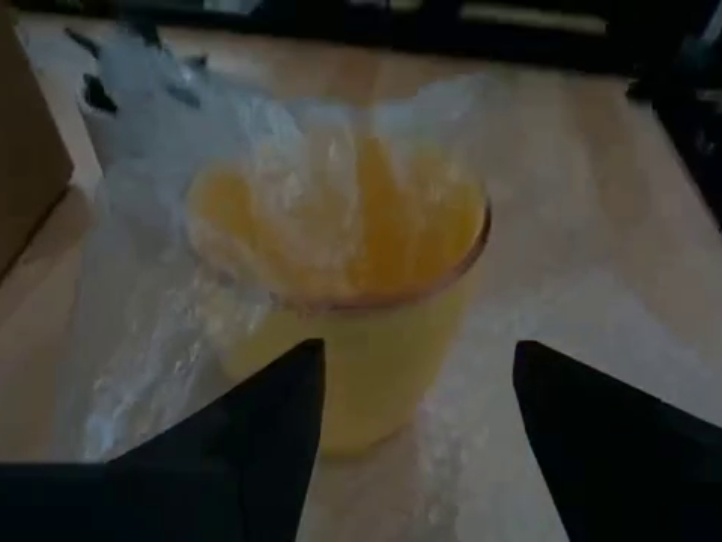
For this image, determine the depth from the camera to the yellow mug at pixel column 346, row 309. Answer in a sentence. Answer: The depth of the yellow mug at pixel column 346, row 309 is 110 millimetres.
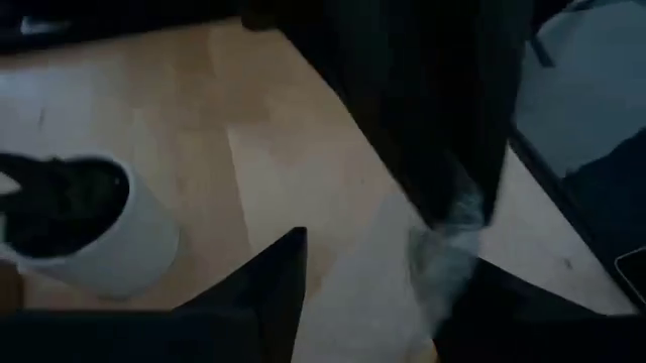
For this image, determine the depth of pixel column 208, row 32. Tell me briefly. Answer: The depth of pixel column 208, row 32 is 392 millimetres.
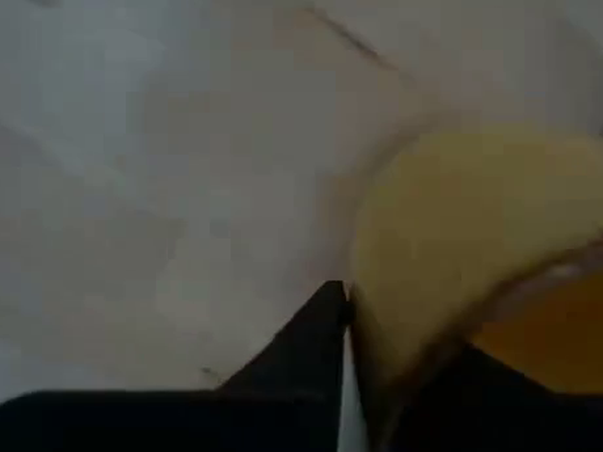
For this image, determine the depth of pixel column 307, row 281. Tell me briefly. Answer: The depth of pixel column 307, row 281 is 171 millimetres.
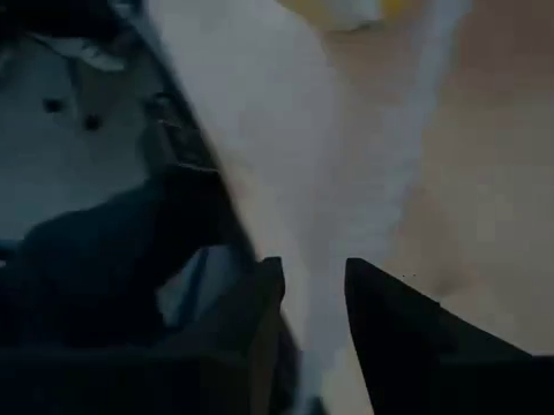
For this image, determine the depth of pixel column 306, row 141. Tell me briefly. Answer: The depth of pixel column 306, row 141 is 260 millimetres.
